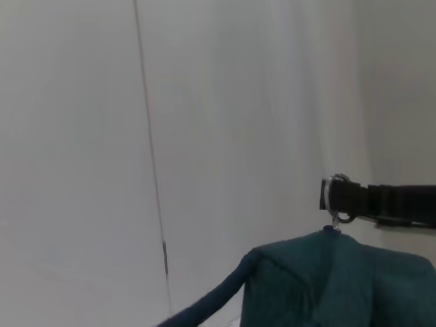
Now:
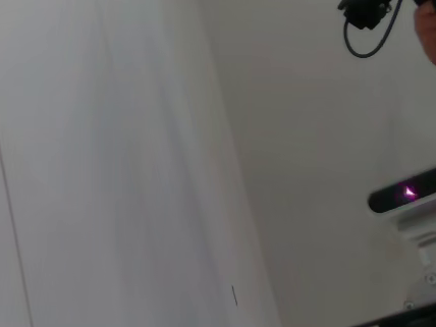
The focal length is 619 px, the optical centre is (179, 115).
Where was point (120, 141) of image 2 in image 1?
[248, 8]
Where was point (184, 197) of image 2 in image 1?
[304, 77]
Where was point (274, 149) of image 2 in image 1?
[402, 41]
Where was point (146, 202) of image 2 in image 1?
[267, 75]
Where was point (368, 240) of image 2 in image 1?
out of view
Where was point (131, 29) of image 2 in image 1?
out of view
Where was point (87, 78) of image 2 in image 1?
out of view
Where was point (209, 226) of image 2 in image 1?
[324, 110]
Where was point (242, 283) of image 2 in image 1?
[350, 172]
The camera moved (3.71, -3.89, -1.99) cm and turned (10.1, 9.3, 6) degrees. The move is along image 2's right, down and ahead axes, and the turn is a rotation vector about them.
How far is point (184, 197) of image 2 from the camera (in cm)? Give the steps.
Match in image 1: (304, 77)
Lens distortion: small
With the camera's turn undone = (304, 77) rotated by (-10.1, -9.3, -6) degrees = (203, 179)
Parallax in x = 203 - 184 = 19 px
Pixels from centre = 203 - 179 = 24 px
Depth = (focal length * move right - pixels from centre * move ahead) / parallax = (619 * 3.71 - 24 * (-1.99)) / 19 = (2296.49 - (-47.76)) / 19 = 2344.25 / 19 = 123.4 cm
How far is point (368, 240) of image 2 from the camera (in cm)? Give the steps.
Match in image 1: out of view, so can't triangulate
Estimated depth ≈ 162.1 cm
